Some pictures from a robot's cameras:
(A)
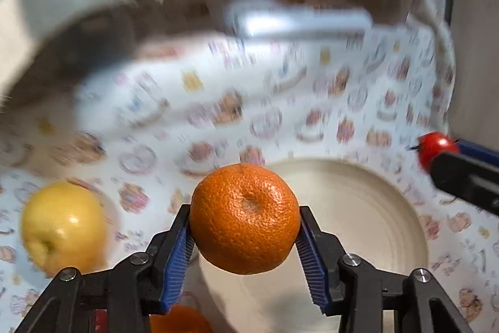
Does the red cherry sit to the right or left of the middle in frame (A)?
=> Right
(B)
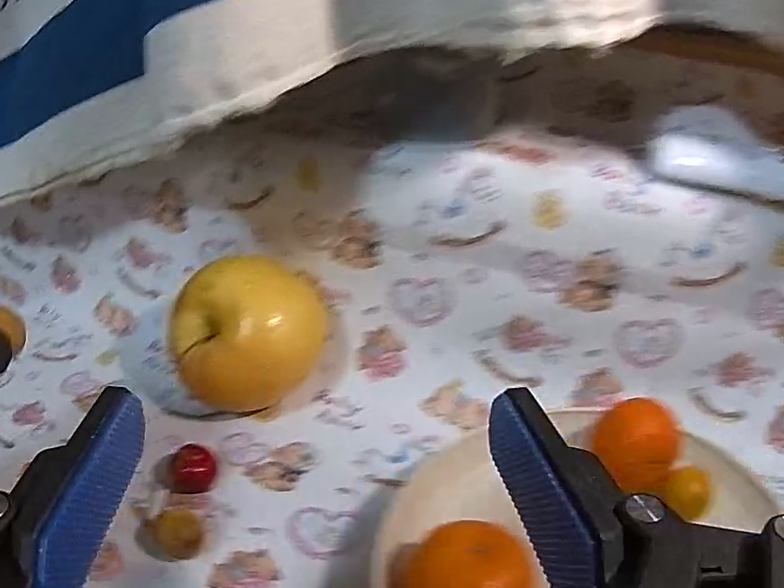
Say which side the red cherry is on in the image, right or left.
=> Left
